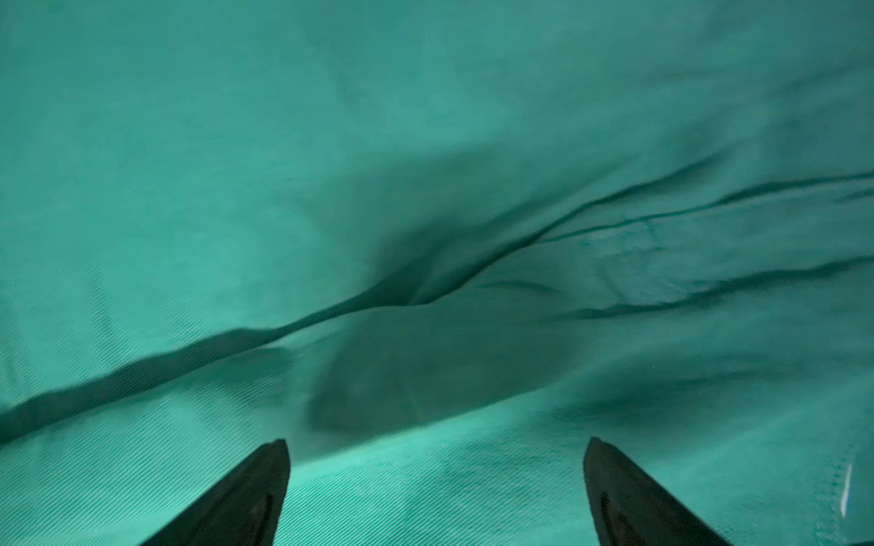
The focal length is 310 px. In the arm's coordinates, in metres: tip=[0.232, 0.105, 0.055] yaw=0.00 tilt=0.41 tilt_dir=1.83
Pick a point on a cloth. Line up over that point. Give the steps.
Cloth: at (535, 217)
Where the gripper would land: (442, 405)
Error right in the picture: about 0.037 m
Error up in the picture: about 0.072 m
Picture right, in the arm's axes = (cos(yaw), sin(yaw)) = (cos(0.00), sin(0.00)) = (1.000, 0.000)
Picture up, in the arm's axes = (-sin(yaw), cos(yaw)) = (0.000, 1.000)
Move = error right * picture right + error up * picture up = 0.037 * (1.000, 0.000) + 0.072 * (0.000, 1.000) = (0.037, 0.072) m
Target = tip + move = (0.232, 0.105) + (0.037, 0.072) = (0.269, 0.177) m
Distance to move = sqrt(0.037^2 + 0.072^2) = 0.081 m
Already lined up (within 0.02 m)? 0.081 >= 0.02, so no
